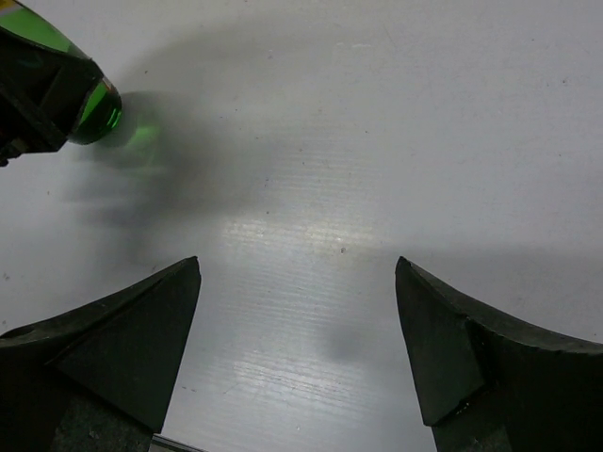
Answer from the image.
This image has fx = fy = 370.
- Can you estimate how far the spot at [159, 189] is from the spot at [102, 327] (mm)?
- 230mm
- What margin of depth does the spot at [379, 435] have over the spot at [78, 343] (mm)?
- 129mm
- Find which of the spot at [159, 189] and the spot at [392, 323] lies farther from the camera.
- The spot at [159, 189]
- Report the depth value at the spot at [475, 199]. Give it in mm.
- 214mm
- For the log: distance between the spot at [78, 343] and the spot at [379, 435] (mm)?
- 180mm
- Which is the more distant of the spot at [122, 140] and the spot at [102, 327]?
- The spot at [122, 140]
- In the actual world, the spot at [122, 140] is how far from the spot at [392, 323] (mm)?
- 272mm
